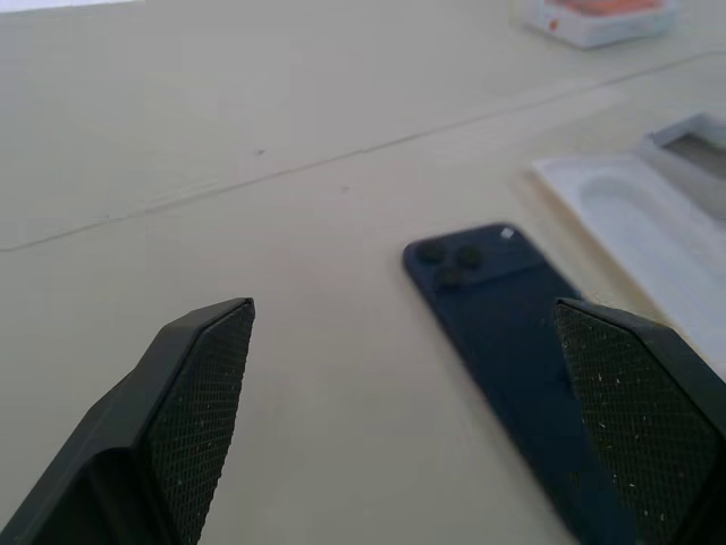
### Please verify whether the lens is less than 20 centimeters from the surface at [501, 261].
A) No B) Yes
A

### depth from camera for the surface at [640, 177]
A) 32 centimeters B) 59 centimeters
A

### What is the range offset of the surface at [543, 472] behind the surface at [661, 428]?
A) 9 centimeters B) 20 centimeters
A

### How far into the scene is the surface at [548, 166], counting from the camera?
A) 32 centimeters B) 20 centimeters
A

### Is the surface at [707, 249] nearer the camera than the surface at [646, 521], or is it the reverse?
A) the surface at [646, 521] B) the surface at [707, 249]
A

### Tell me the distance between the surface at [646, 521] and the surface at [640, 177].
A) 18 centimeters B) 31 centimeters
B

